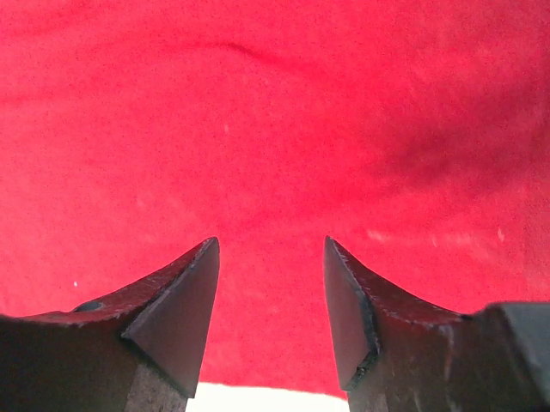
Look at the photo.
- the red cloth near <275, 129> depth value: 19.0 cm
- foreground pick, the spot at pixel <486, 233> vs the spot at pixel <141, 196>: The spot at pixel <486, 233>
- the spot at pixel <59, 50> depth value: 20.5 cm
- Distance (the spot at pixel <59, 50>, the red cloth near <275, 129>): 14.4 cm
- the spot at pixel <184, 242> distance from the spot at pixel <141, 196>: 4.3 cm
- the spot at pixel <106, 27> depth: 19.2 cm
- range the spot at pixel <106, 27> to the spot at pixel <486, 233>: 24.2 cm
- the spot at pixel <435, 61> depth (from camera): 15.7 cm
